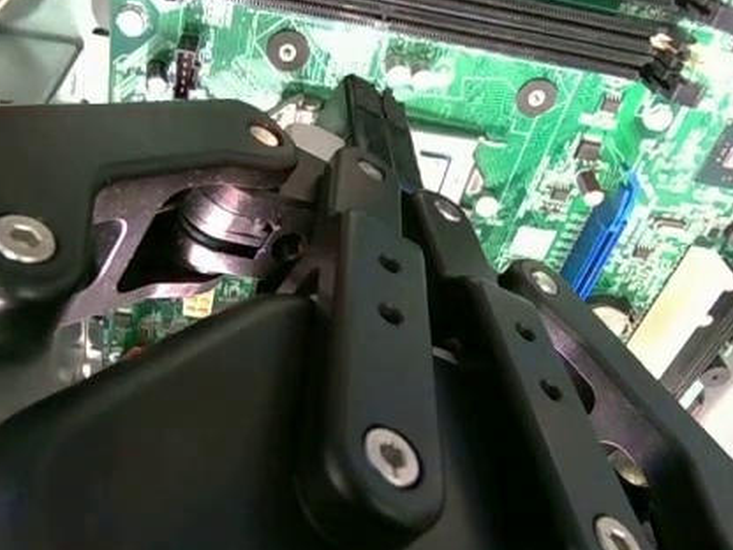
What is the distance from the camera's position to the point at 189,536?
0.060 metres

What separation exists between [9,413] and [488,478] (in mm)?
55

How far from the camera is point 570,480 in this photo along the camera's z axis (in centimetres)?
8.1

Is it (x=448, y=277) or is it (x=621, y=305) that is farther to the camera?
(x=621, y=305)

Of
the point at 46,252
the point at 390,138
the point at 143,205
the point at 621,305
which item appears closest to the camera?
the point at 46,252

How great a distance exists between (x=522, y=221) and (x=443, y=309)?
13.3cm

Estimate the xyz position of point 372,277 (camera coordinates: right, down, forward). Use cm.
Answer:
(0.1, 0.0, 9.5)

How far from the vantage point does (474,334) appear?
105 millimetres

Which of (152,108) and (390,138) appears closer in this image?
(152,108)

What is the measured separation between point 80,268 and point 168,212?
0.043 meters

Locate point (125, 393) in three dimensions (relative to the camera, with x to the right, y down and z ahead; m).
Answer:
(-0.024, 0.012, 0.068)

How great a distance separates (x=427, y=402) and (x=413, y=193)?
65 mm

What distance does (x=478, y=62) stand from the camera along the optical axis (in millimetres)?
203

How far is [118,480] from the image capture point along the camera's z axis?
0.197 ft

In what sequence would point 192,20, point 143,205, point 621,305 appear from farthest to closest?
point 621,305 → point 192,20 → point 143,205

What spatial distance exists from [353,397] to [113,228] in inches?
1.87

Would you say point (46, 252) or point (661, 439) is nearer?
point (46, 252)

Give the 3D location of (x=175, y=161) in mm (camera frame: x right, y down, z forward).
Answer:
(-28, -16, 99)

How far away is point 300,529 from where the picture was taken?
66 millimetres

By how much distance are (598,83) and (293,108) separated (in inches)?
3.55

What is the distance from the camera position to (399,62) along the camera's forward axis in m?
0.197

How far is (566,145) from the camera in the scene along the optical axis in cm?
22.3

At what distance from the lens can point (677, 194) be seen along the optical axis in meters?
0.239
